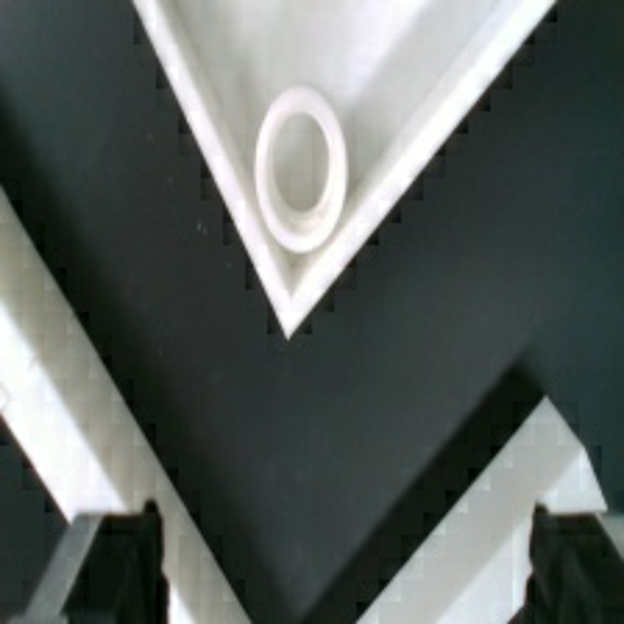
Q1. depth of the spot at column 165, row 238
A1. Its depth is about 18.0 cm.

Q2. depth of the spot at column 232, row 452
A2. Its depth is about 19.8 cm.

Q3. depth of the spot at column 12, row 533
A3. Its depth is about 20.3 cm.

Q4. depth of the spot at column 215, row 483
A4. Its depth is about 20.0 cm.

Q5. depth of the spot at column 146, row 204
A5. Its depth is about 17.8 cm.

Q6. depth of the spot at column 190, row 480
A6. Its depth is about 19.9 cm.

